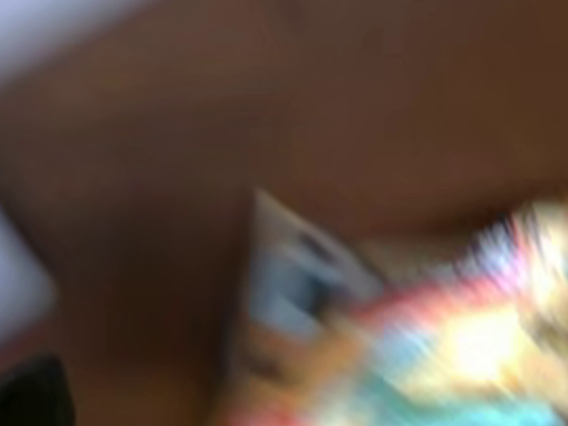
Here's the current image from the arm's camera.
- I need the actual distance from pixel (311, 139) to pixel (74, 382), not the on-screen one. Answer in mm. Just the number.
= 188
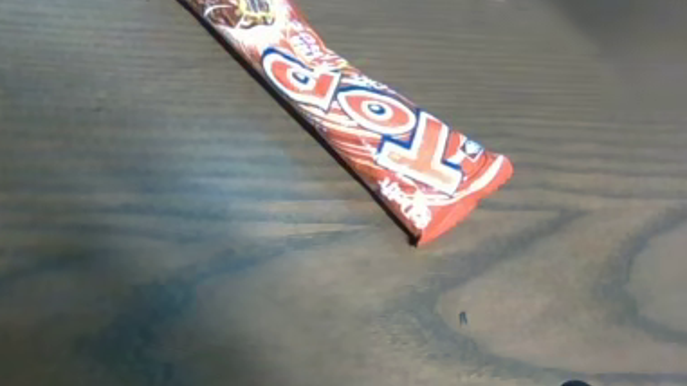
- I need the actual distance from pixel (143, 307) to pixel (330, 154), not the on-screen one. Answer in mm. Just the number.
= 101
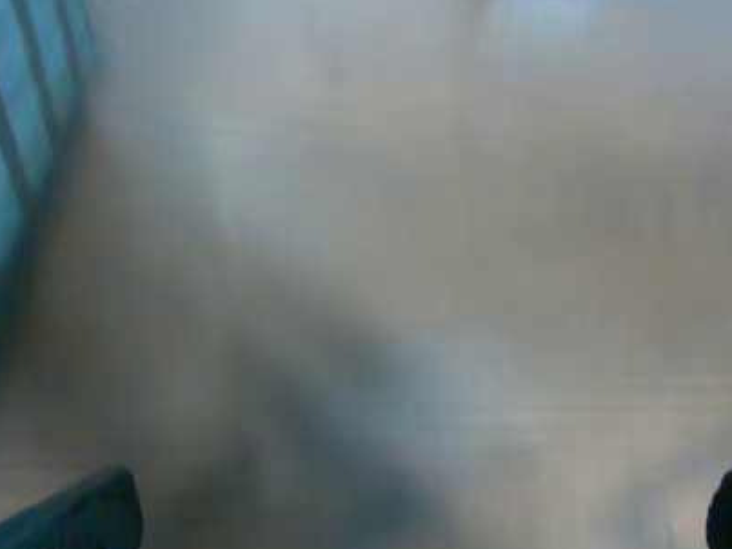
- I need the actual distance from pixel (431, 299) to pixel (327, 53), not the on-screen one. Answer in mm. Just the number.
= 183
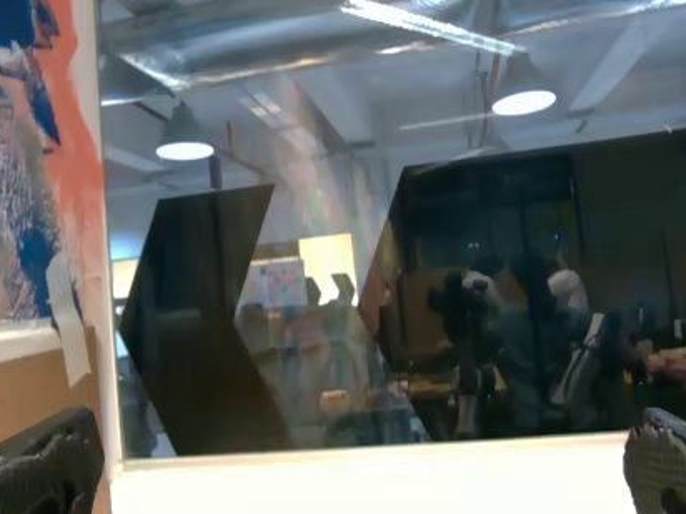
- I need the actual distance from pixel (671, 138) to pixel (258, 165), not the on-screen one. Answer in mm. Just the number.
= 629
